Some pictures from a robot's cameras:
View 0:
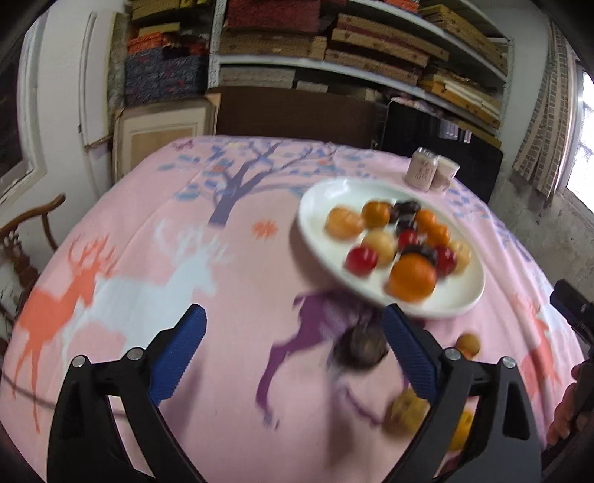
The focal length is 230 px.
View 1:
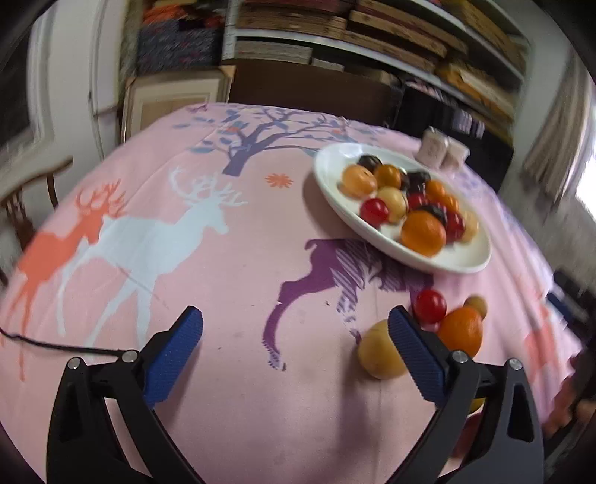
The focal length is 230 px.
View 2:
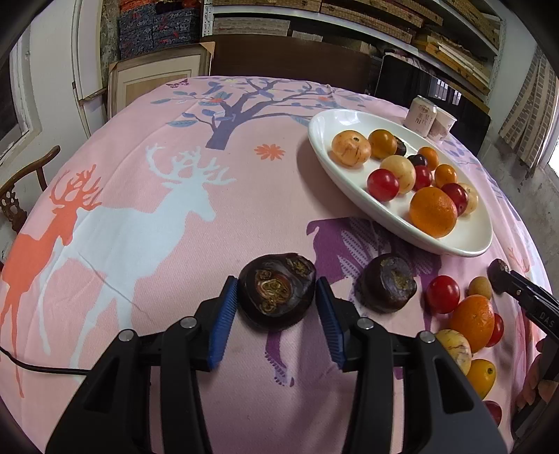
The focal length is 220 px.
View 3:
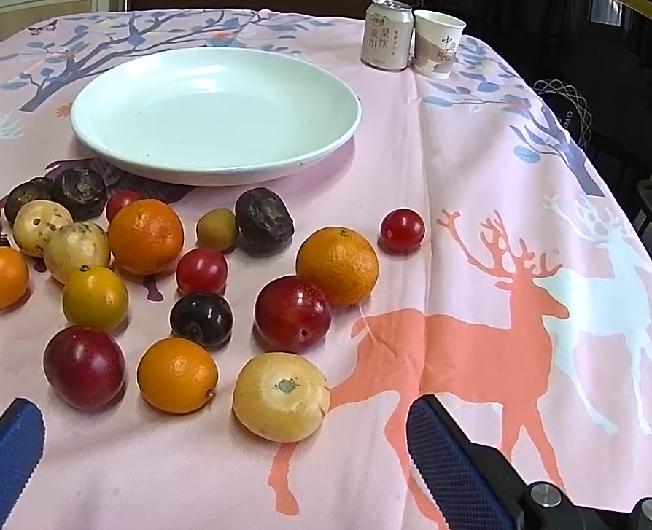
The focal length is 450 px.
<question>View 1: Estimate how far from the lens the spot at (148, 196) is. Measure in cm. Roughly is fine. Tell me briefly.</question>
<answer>Depth: 20 centimeters.</answer>
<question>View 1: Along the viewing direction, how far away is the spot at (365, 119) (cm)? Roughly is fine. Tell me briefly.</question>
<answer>Approximately 105 centimeters.</answer>
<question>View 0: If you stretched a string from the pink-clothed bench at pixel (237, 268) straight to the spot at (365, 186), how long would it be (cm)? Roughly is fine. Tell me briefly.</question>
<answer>The distance is about 24 centimeters.</answer>
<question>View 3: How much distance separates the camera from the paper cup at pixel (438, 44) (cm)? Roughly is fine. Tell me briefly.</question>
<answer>It's about 54 centimeters away.</answer>
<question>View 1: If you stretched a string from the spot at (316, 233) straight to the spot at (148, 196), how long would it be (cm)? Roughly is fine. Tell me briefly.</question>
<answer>My estimate is 18 centimeters.</answer>
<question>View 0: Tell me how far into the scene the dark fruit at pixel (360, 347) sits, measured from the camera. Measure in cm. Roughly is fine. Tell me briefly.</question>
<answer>The dark fruit at pixel (360, 347) sits about 15 centimeters away.</answer>
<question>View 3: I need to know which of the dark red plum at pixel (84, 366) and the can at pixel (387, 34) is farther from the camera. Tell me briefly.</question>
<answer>The can is more distant.</answer>
